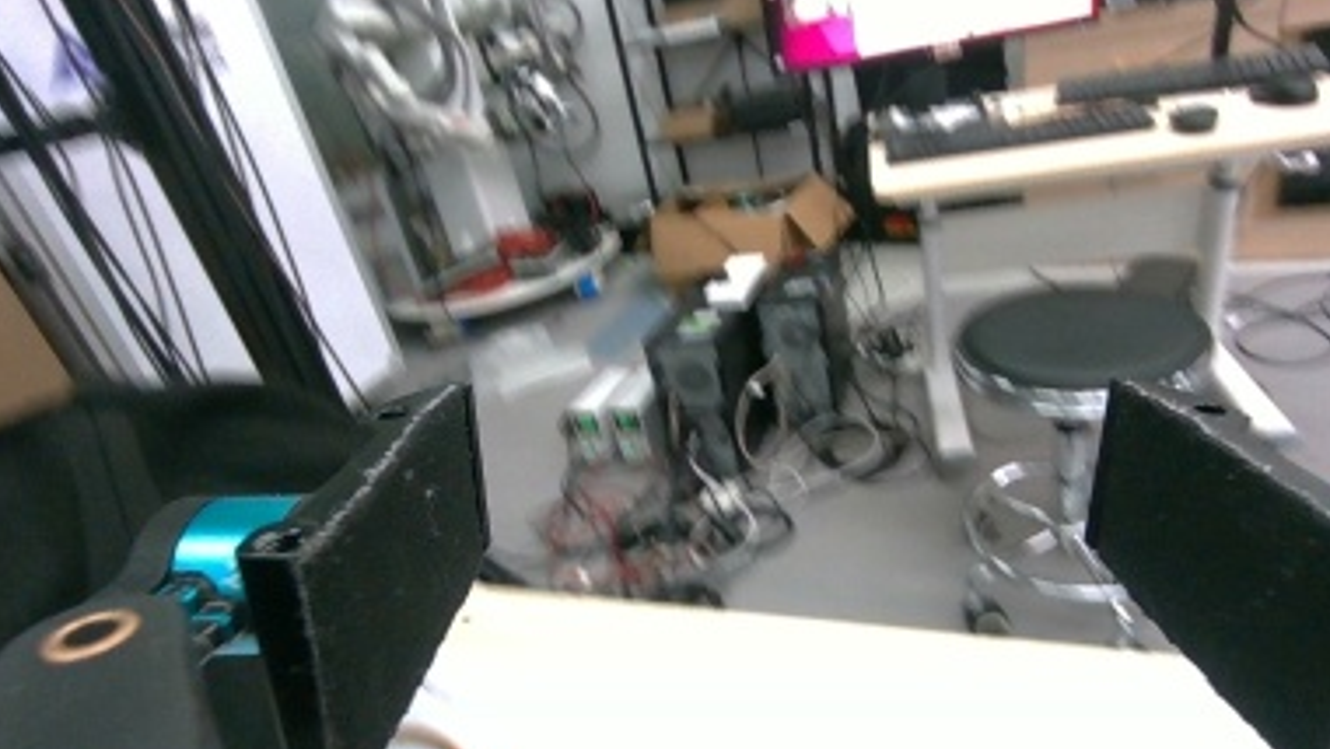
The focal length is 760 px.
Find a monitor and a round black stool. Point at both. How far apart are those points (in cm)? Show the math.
Monitor: pixel (852, 12), depth: about 151.9 cm
Round black stool: pixel (1048, 344), depth: about 100.8 cm
Offset in the image plane: about 70.9 cm
Depth offset = 151.9 - 100.8 = 51.1 cm
Total distance = sqrt(offset in the image plane^2 + depth offset^2) = sqrt(70.9^2 + 51.1^2) = 87.4 cm
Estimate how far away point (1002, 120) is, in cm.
143.6
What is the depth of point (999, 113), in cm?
149.6
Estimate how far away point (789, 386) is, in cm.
179.0
